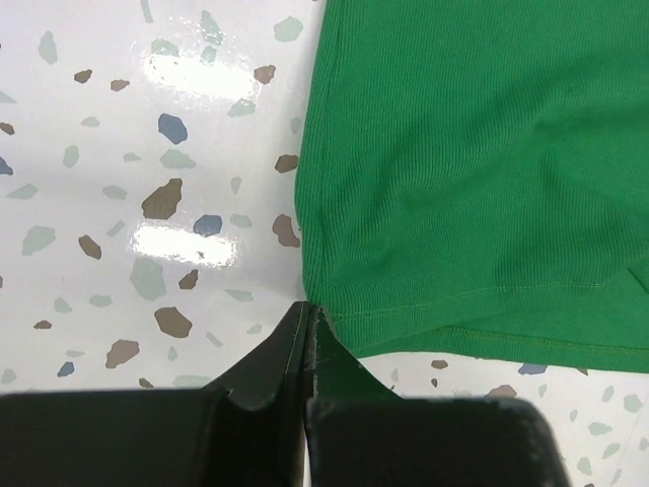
**The point at [495, 106] — depth in centimeters?**
approximately 20 centimeters

**Camera distance of the point at [46, 238] in centimeters?**
approximately 20 centimeters

**What's the length of the vector from the point at [98, 21] to the point at [389, 182] in centimeters?**
approximately 16 centimeters

